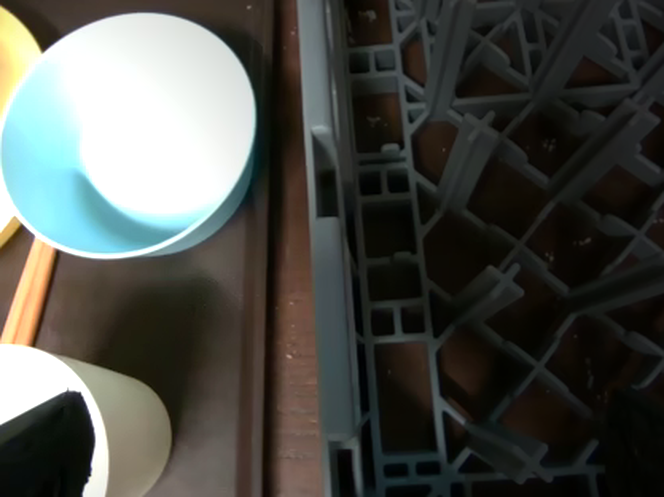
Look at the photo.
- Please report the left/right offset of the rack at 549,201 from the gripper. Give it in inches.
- Right by 4 inches
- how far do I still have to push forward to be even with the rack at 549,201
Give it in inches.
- 6 inches
